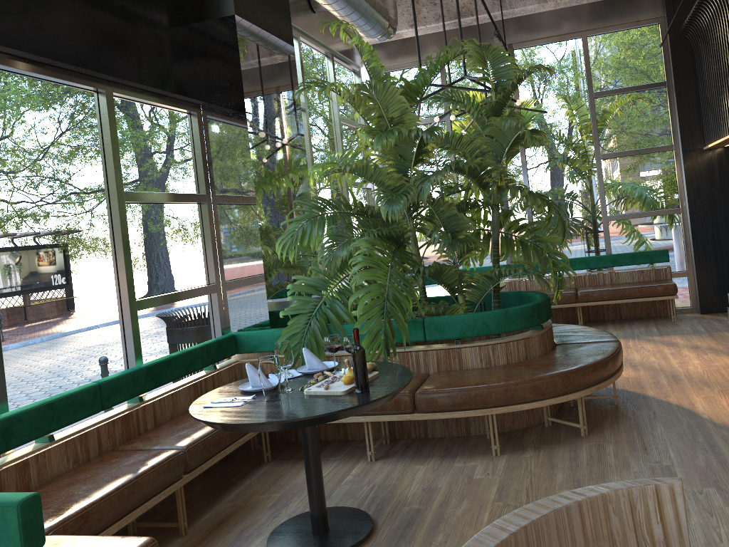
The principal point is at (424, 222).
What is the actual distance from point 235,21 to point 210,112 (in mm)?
721

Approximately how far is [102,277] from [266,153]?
1698 millimetres

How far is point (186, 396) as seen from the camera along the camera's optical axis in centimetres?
418

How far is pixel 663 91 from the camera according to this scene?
8117 mm

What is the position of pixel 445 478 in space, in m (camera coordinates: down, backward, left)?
(1.50, -3.72, -0.12)

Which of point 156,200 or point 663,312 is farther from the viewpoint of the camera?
point 663,312

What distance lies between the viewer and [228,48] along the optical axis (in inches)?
192

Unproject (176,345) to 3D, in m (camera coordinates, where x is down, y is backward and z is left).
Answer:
(0.86, -4.44, 1.74)

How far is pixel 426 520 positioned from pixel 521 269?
1.96 metres

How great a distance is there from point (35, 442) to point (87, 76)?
2095 mm

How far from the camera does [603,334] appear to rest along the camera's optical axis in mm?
5018

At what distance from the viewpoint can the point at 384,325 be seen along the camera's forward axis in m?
4.22

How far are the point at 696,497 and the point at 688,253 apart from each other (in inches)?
212

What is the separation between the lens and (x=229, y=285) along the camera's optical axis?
4935mm

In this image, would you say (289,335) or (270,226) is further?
(270,226)

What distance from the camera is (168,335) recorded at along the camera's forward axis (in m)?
4.37

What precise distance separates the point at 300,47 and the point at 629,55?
4.22 meters

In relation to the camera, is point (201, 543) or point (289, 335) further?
point (289, 335)

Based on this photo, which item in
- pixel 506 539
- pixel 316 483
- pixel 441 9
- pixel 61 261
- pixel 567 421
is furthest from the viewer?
pixel 441 9

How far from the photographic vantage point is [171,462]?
10.6 feet

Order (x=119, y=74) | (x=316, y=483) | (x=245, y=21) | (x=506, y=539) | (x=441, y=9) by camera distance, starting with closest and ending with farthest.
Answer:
(x=506, y=539) → (x=316, y=483) → (x=119, y=74) → (x=245, y=21) → (x=441, y=9)

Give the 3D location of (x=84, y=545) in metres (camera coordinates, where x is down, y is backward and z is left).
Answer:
(1.18, -2.31, 1.24)

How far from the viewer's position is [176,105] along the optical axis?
4654 millimetres
